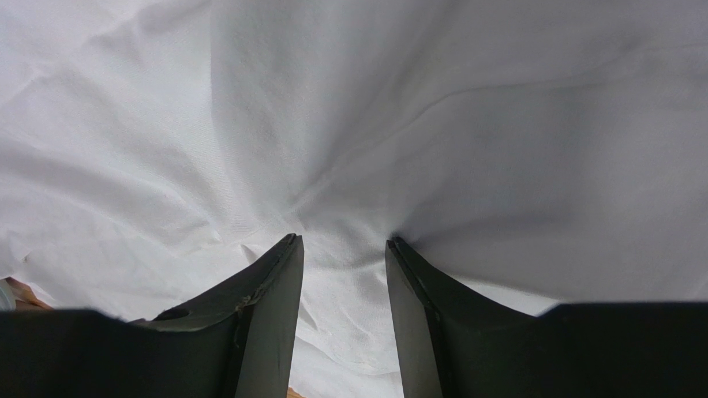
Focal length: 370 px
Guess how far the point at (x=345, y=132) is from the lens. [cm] The depth is 12.3 cm.
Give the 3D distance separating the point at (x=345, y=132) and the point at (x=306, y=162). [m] Best guess: 0.022 m.
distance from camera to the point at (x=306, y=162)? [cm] Roughly 13.8 cm from the viewpoint.
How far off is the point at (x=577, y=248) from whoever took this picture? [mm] About 121 mm.
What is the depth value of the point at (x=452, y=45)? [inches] Around 3.6 in.
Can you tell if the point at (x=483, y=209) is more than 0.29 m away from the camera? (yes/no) No
